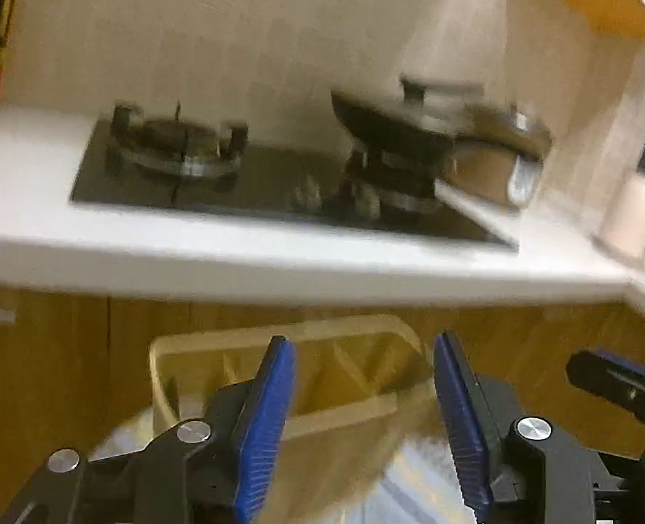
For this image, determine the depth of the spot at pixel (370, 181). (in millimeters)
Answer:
Around 835 mm
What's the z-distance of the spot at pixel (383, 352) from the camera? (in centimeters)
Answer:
Around 33.7 cm
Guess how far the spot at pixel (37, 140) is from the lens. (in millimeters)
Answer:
Around 569 mm
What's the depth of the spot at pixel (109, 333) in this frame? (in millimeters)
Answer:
Around 440 mm
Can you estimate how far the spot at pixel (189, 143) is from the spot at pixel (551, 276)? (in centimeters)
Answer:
Around 65.1 cm
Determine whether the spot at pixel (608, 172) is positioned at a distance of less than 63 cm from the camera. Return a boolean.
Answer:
False
